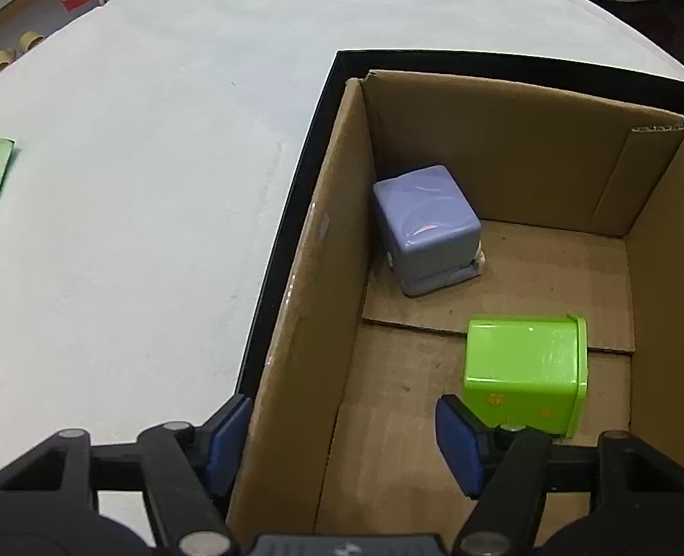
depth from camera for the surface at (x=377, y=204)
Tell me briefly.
Somewhere near 207mm.
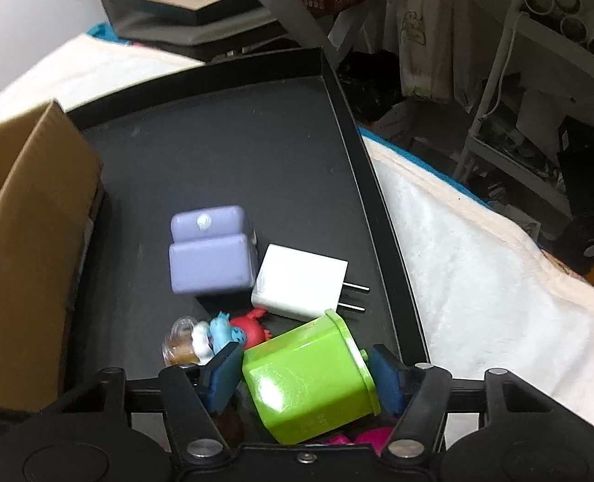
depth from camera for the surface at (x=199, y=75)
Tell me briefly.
Somewhere near 278mm.
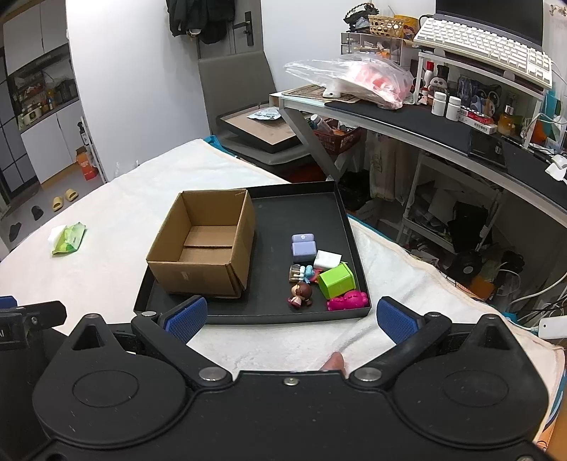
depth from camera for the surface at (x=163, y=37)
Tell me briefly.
Somewhere near 1211mm.
